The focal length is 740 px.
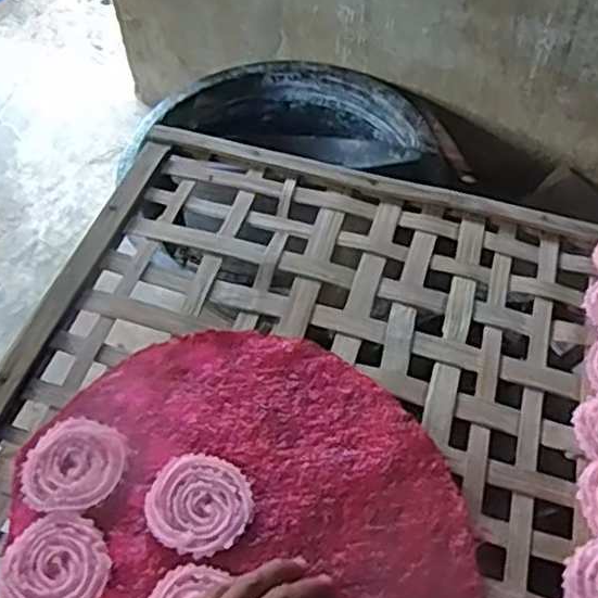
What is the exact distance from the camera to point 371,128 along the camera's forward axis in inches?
65.83

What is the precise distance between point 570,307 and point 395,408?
0.184 meters

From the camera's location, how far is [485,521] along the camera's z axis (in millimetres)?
542

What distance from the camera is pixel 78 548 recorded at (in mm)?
536

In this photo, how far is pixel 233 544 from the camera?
538 mm

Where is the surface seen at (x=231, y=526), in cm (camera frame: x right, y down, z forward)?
(-4.9, 16.5, 54.4)

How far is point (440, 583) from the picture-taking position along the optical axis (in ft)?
1.705

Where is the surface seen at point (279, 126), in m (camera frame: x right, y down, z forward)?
(-0.046, -0.409, 1.744)

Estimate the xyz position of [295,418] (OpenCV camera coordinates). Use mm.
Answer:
(-2, 95, 592)

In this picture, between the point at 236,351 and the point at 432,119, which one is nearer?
the point at 236,351

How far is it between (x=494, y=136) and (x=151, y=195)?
3.759 ft

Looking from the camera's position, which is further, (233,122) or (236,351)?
(233,122)

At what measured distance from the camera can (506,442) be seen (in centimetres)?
57.8

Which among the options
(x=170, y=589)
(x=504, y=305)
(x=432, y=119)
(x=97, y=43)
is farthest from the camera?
(x=97, y=43)

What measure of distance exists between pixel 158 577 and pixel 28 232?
1444mm

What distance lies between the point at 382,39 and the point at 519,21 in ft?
0.951

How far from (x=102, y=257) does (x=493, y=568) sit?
0.423m

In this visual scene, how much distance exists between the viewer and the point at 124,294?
2.180 feet

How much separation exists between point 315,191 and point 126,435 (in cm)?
28.9

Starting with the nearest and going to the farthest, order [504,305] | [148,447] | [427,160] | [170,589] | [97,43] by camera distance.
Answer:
[170,589] → [148,447] → [504,305] → [427,160] → [97,43]

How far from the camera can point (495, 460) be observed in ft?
1.866

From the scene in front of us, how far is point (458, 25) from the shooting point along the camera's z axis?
1488mm

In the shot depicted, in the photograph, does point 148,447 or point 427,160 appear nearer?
point 148,447
